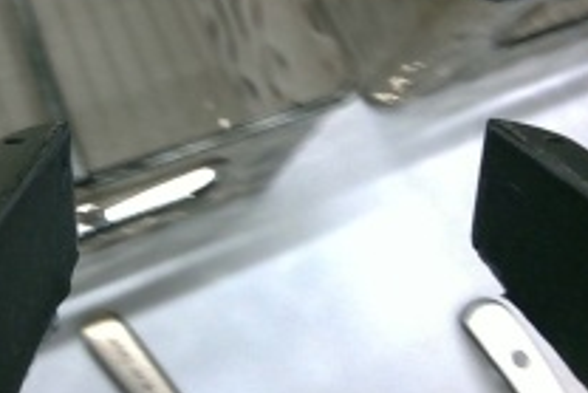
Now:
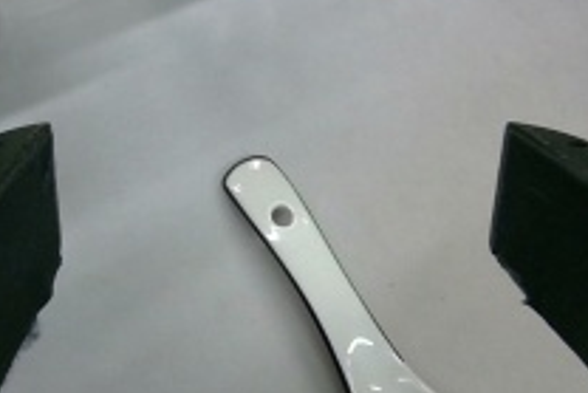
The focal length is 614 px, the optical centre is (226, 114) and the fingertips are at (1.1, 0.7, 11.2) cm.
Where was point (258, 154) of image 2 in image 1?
[491, 296]
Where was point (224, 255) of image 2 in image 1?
[465, 386]
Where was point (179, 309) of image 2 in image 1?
out of view
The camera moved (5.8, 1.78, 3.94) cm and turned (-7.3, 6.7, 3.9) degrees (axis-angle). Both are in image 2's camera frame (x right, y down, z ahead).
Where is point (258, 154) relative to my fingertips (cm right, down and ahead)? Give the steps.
Match in image 1: (491, 296)
Lens distortion: small
With the camera's turn undone = (491, 296) rotated by (7.3, -6.7, -3.9) degrees = (412, 193)
Parallax in x = 412 - 258 = 154 px
Pixels from centre = 412 - 226 = 186 px
Depth = (focal length * move right - pixels from centre * move ahead) / parallax = (614 * 5.8 - 186 * 3.94) / 154 = (3561.2 - 732.84) / 154 = 2828.36 / 154 = 18.4 cm
Right of the camera = (x - centre x) * depth / focal length = (258 - 226) * 18.4 / 614 = 1.0 cm
Down from the camera = (y - centre y) * depth / focal length = (154 - 114) * 18.4 / 614 = 1.2 cm
From the fingertips = (right, down, depth) - fingertips = (1.0, 1.2, 18.4) - (1.1, 0.7, 11.2) = (-0.1, 0.5, 7.2) cm
Between the fingers? no
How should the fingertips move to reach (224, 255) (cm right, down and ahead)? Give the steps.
Match in image 1: (465, 386)
Lens distortion: small
With the camera's turn undone = (465, 386) rotated by (7.3, -6.7, -3.9) degrees = (391, 276)
Parallax in x = 391 - 224 = 167 px
Pixels from centre = 391 - 226 = 165 px
Depth = (focal length * move right - pixels from centre * move ahead) / parallax = (614 * 5.8 - 165 * 3.94) / 167 = (3561.2 - 650.1) / 167 = 2911.1 / 167 = 17.4 cm
Right of the camera = (x - centre x) * depth / focal length = (224 - 226) * 17.4 / 614 = -0.1 cm
Down from the camera = (y - centre y) * depth / focal length = (255 - 114) * 17.4 / 614 = 4.0 cm
From the fingertips = (right, down, depth) - fingertips = (-0.1, 4.0, 17.4) - (1.1, 0.7, 11.2) = (-1.2, 3.3, 6.2) cm
Between the fingers? no
